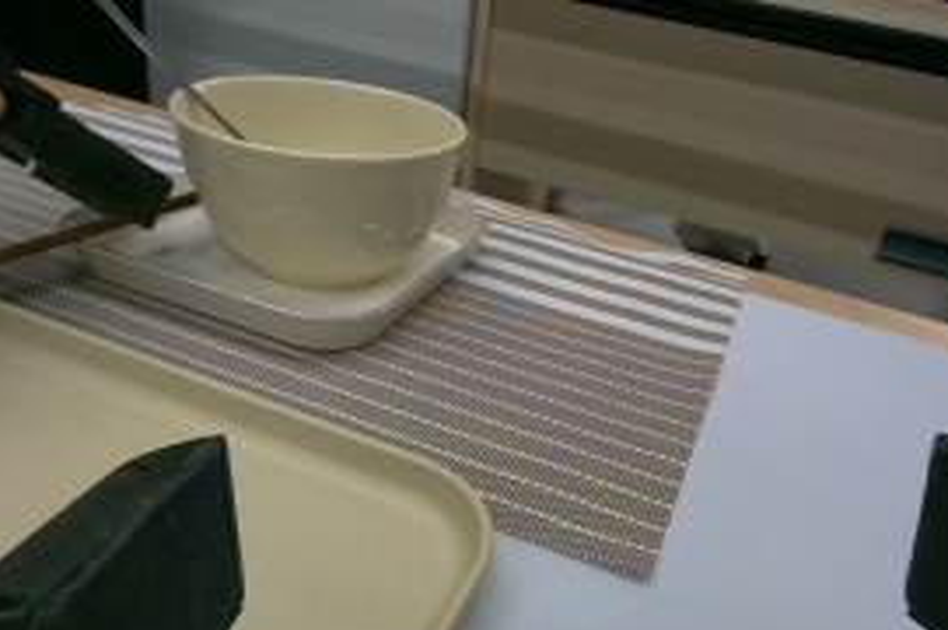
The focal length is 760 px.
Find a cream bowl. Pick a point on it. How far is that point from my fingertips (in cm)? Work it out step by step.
Where the fingertips would meet: at (569, 464), depth ≈ 11.2 cm
Cream bowl: at (323, 190), depth ≈ 27.9 cm
Ahead = object depth - fingertip depth = 27.9 - 11.2 = 16.7 cm
Right of the fingertips ≈ -7.7 cm
Down from the fingertips ≈ -9.1 cm
Distance = √(ahead² + right² + down²) = √(16.7² + (-7.7)² + (-9.1)²) = 20.5 cm
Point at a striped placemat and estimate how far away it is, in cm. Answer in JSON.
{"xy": [540, 379], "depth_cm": 29.8}
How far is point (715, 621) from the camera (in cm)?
20.7
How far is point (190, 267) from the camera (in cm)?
32.6
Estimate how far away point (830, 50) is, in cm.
93.0
